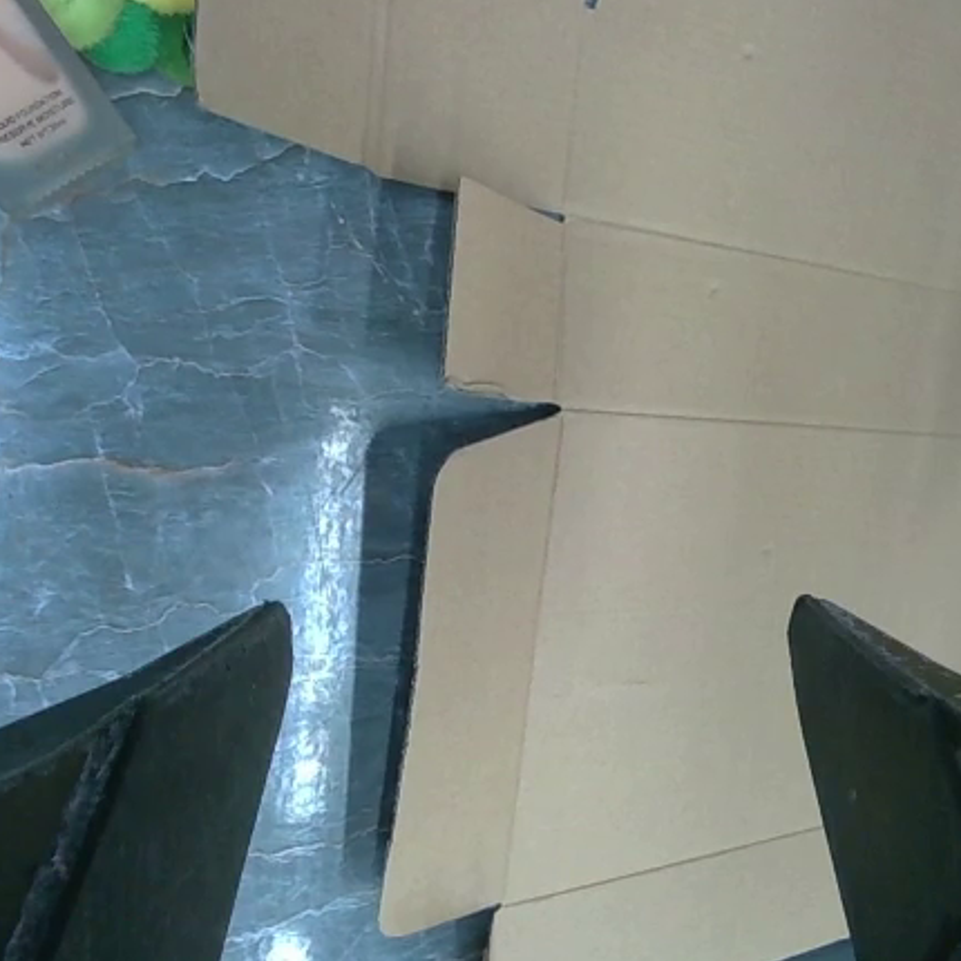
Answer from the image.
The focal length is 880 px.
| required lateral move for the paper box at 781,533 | Right |
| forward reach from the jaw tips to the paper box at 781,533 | 0.133 meters |
